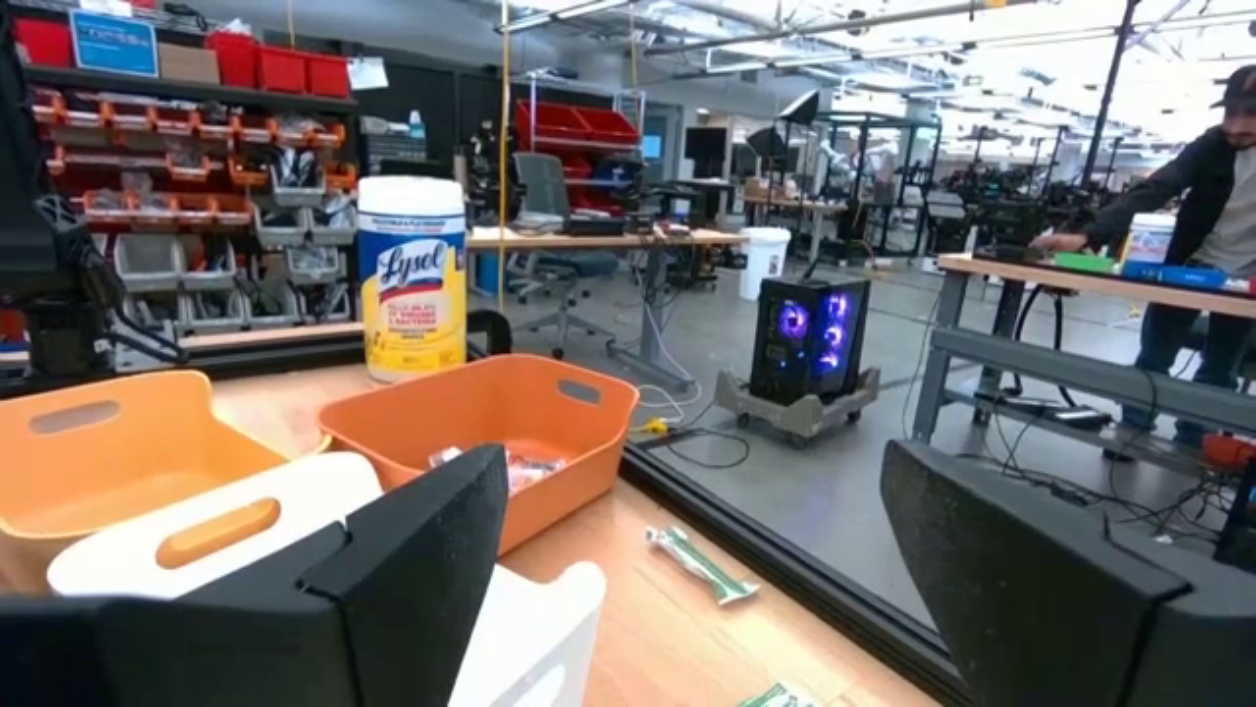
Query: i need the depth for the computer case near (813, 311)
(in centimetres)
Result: 240.3
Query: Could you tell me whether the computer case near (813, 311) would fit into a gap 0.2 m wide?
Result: no
